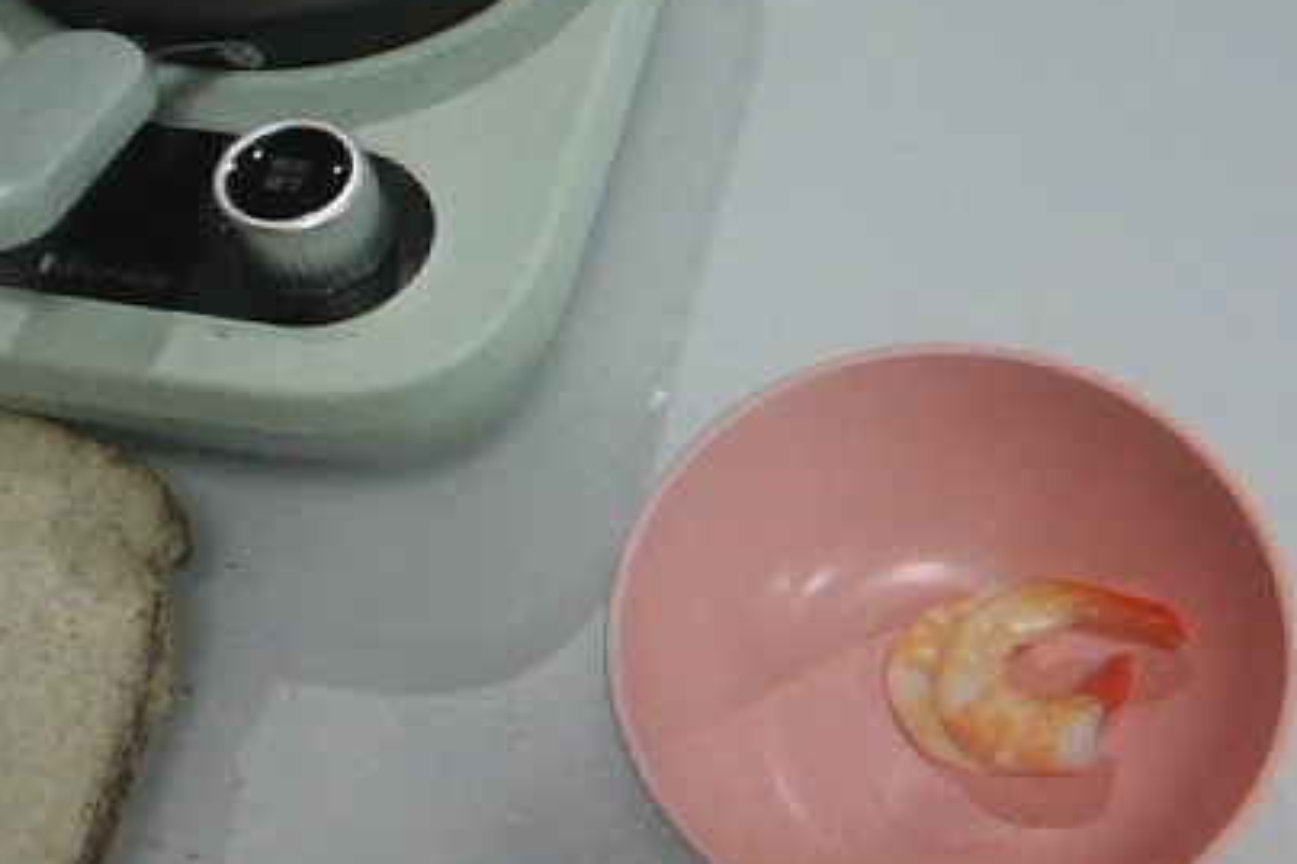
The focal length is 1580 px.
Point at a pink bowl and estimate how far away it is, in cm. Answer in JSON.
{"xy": [890, 480], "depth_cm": 35.3}
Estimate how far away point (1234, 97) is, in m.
0.453
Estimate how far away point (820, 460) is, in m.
0.344
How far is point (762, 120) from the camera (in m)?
0.449
